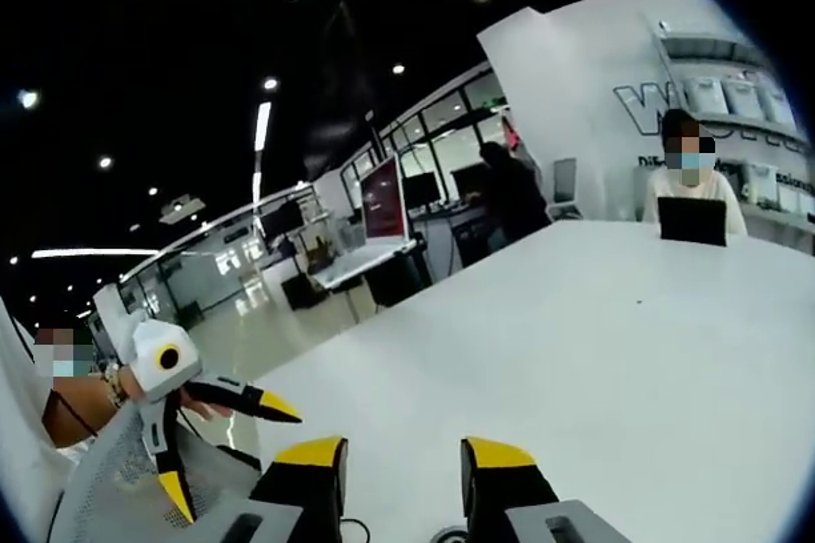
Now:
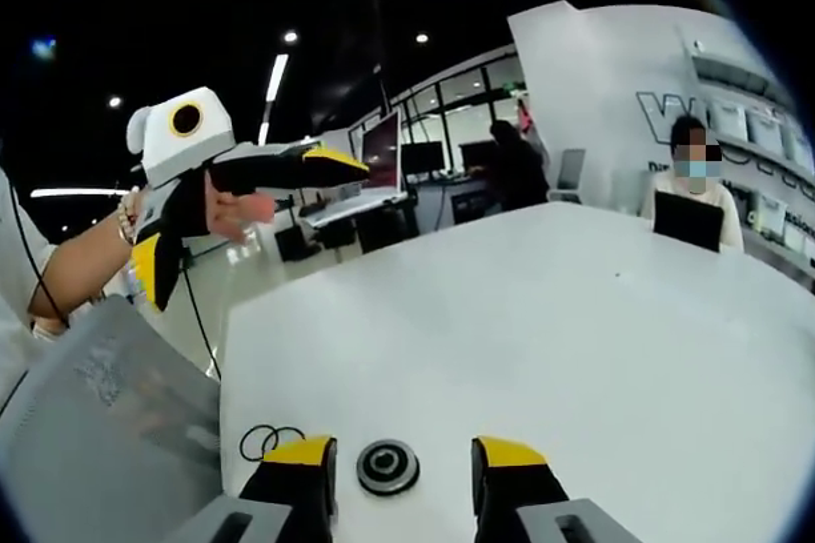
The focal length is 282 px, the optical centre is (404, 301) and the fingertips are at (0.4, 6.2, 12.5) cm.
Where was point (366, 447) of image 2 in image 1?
[434, 536]
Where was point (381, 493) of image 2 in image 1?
out of view
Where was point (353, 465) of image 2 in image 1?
out of view
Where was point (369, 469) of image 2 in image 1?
out of view
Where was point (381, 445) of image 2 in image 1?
[448, 532]
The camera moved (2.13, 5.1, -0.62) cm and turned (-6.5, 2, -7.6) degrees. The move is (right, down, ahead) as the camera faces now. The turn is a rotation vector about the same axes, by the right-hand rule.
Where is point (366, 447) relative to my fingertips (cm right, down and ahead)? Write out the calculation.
In image 1: (434, 536)
Lens distortion: too large to triangulate
Depth: about 18.3 cm
Right of the camera: about -2.7 cm
Down from the camera: about 10.5 cm
Offset = (right, down, depth) - fingertips = (-2.7, 10.5, 18.3) - (0.4, 6.2, 12.5) = (-3.1, 4.3, 5.8) cm
Would closing now pinch that exact spot? no
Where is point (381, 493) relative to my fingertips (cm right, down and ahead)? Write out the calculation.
In image 1: out of view, so can't triangulate
Depth: about 15.4 cm
Right of the camera: about -1.5 cm
Down from the camera: about 12.6 cm
Offset = (right, down, depth) - fingertips = (-1.5, 12.6, 15.4) - (0.4, 6.2, 12.5) = (-1.9, 6.4, 2.9) cm
Would closing now pinch that exact spot? no
